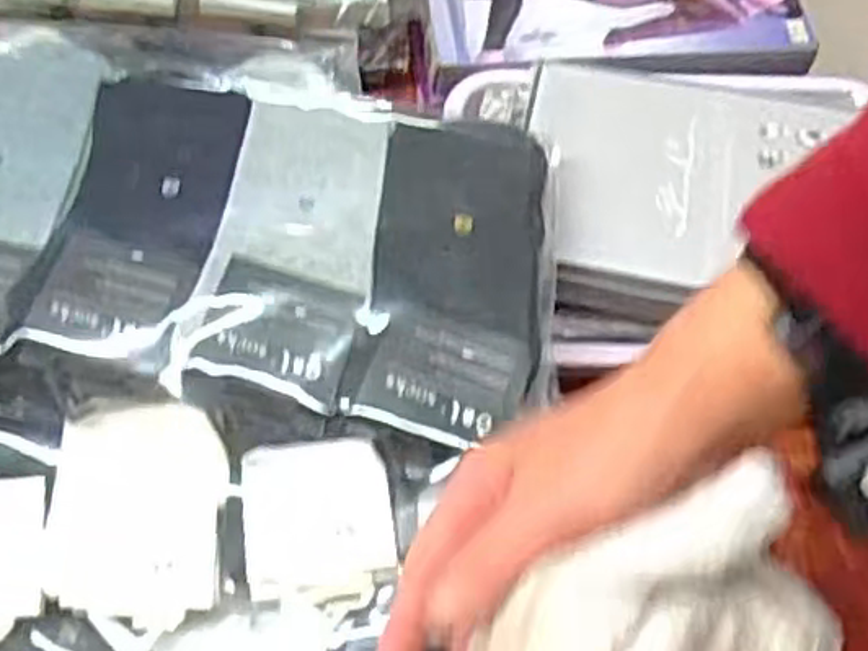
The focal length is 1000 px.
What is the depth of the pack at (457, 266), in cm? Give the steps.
Edge pixels: (491, 124), (430, 440)
True size ≈ 16.4 cm
Size in pixels = √((491 - 430)² + (440 - 124)²) = 322 px
Distance = focal length · true size / size in pixels = 1000 · 16.4 / 322 = 50.9 cm
